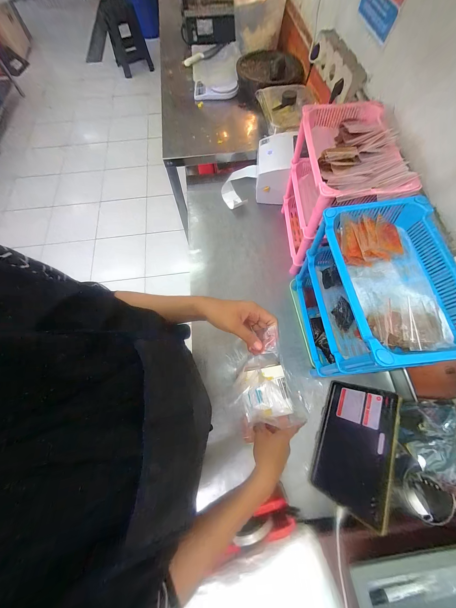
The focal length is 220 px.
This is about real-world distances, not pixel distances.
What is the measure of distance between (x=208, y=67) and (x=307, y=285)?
1.163 meters

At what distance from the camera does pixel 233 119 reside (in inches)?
40.98

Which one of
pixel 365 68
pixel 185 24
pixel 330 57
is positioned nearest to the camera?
pixel 365 68

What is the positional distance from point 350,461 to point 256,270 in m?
0.587

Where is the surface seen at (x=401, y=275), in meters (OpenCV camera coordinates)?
(0.337, -0.056, 0.418)

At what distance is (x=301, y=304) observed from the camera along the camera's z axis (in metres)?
0.685

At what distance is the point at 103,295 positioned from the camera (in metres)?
0.285

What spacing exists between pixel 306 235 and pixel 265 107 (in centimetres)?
76.5

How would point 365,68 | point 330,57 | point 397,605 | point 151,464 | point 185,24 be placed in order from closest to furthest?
point 151,464 → point 397,605 → point 365,68 → point 330,57 → point 185,24

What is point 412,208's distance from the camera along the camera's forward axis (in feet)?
1.373

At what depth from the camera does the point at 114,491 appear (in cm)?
25.8

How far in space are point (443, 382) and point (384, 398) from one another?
143 mm

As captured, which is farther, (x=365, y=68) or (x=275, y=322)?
(x=365, y=68)

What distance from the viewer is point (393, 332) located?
0.337 meters

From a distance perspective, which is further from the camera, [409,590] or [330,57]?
[330,57]

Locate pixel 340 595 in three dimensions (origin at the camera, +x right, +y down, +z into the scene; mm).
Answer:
(217, 563, 426)

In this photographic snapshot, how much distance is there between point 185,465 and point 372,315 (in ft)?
1.255

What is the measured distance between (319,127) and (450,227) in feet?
1.341

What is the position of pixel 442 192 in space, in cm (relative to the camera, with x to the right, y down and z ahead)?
(46.2, -24.0, 46.1)

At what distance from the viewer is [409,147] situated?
514 mm

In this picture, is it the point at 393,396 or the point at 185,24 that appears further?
the point at 185,24

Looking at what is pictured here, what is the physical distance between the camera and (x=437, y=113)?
0.450 metres

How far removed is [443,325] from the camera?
14.50 inches
